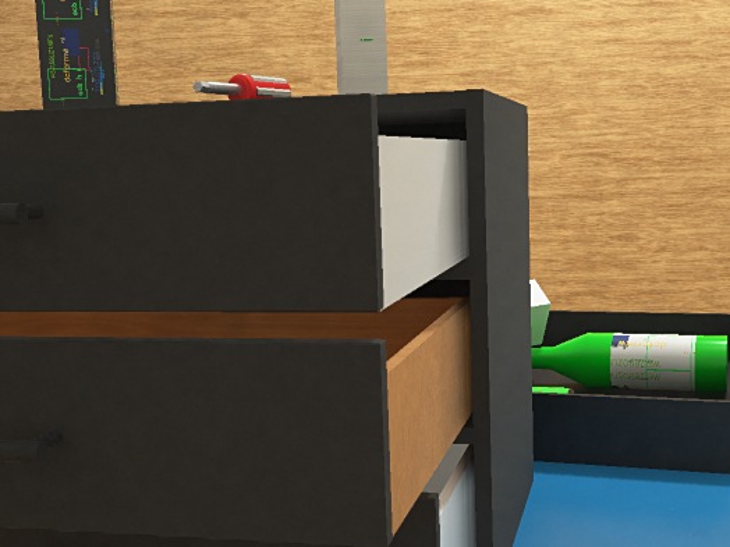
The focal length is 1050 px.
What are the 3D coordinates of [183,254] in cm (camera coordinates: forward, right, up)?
(53.5, -9.2, 1.0)

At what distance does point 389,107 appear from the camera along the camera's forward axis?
0.750 metres

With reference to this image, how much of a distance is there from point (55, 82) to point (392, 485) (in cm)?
55.0

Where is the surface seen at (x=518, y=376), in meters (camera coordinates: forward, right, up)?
(0.938, 0.139, -0.093)

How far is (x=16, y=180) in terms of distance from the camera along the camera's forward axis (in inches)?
21.81

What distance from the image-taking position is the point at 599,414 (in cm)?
109.8

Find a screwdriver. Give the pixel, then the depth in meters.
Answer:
[247,88], 0.846 meters

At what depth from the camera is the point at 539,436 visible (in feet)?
3.688

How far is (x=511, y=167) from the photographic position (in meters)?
0.895

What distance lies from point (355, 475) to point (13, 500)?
0.648 ft

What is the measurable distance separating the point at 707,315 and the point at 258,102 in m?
1.255

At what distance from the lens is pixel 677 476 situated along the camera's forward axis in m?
1.055

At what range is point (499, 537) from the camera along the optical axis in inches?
31.61

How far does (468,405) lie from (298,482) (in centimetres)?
28.1

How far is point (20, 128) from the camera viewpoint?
0.550 meters

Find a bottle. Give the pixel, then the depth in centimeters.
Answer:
(641, 361), 139.9 centimeters
